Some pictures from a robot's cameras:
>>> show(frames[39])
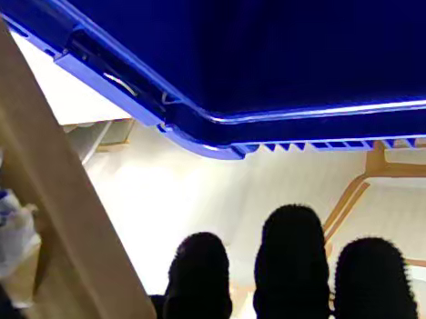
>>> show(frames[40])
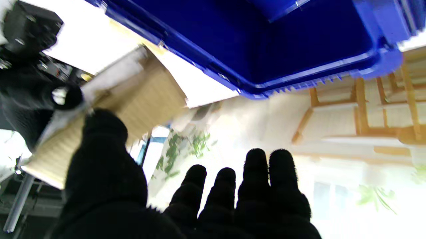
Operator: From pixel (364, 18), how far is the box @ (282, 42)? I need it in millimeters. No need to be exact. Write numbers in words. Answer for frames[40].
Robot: one hundred forty-seven millimetres
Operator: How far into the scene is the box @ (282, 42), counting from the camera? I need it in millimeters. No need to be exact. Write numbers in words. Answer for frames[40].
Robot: two hundred ninety-six millimetres
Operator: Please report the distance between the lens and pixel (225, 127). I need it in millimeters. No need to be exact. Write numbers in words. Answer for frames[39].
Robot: two hundred ninety-five millimetres
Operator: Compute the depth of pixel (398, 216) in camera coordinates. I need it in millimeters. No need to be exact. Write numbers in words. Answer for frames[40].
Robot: three hundred sixty-two millimetres
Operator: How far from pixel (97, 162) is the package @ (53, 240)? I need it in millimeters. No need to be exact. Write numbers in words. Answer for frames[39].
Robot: seven hundred nineteen millimetres
